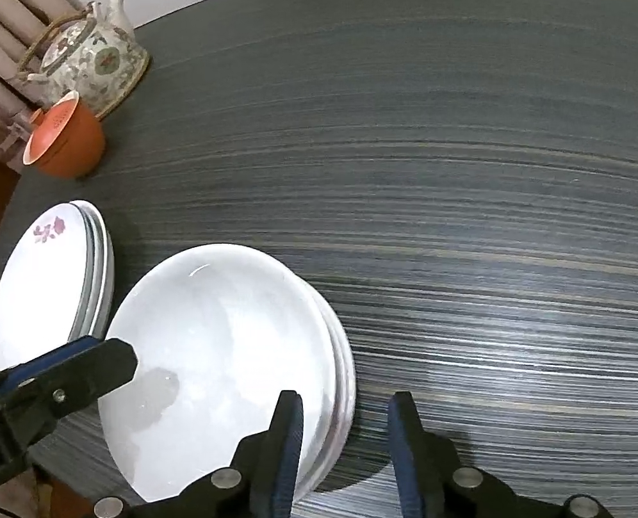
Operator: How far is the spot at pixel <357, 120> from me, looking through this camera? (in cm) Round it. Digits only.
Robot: 27
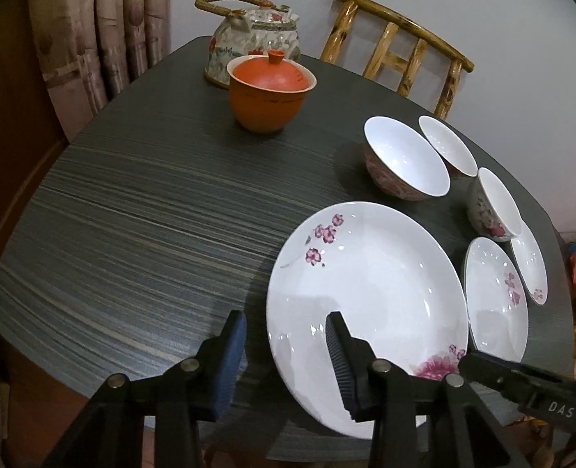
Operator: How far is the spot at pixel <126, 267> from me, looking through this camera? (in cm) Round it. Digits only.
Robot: 16
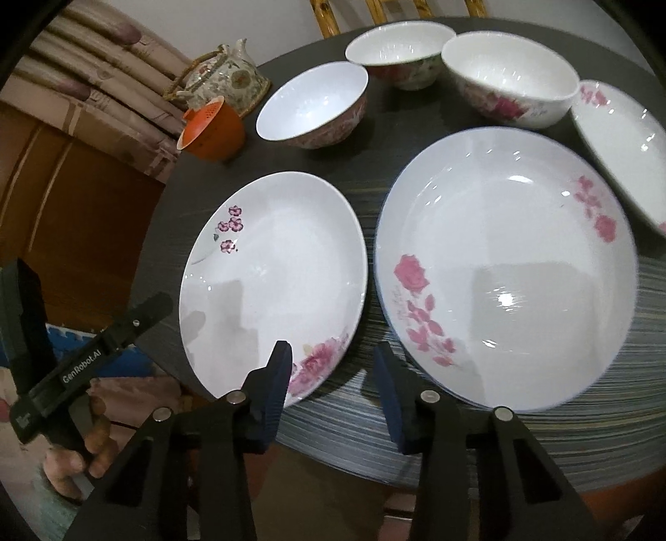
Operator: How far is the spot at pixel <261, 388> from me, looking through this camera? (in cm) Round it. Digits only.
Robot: 8
